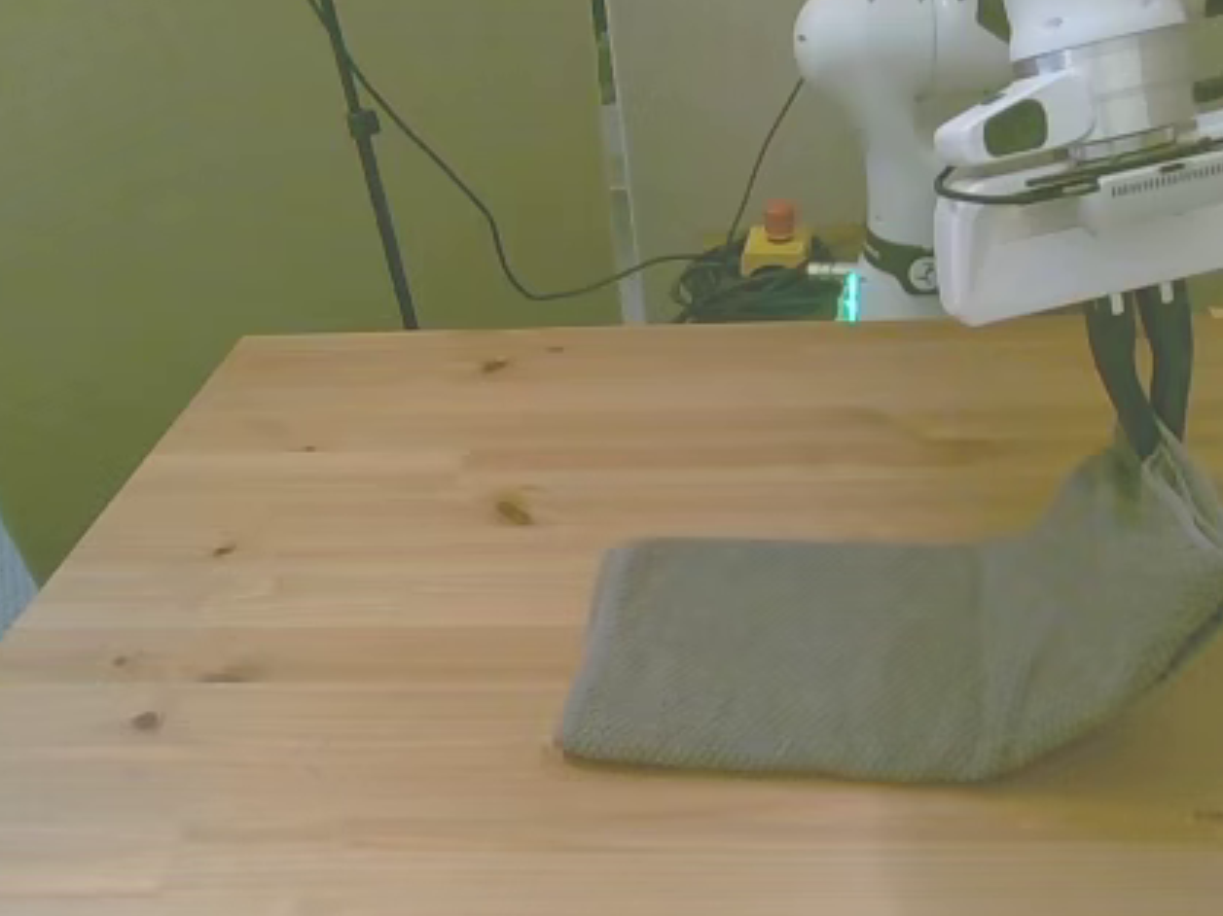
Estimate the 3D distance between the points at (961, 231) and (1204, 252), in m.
0.13
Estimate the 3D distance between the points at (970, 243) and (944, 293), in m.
0.03
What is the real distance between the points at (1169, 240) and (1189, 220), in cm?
1.4
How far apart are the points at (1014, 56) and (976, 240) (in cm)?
9.4
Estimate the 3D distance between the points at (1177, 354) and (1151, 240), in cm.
6.4
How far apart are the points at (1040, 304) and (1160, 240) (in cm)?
6.9
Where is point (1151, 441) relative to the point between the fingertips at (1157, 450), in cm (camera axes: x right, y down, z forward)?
-0.8, -0.5, -1.3
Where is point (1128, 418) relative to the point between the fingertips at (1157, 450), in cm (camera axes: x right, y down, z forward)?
-1.8, -1.8, -0.7
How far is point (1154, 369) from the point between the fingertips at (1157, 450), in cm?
4.7
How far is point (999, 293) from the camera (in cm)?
58.5
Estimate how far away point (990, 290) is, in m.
0.58
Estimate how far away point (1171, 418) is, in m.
0.61
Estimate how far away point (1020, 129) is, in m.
0.55
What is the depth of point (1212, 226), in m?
0.59
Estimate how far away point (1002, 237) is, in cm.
58.2
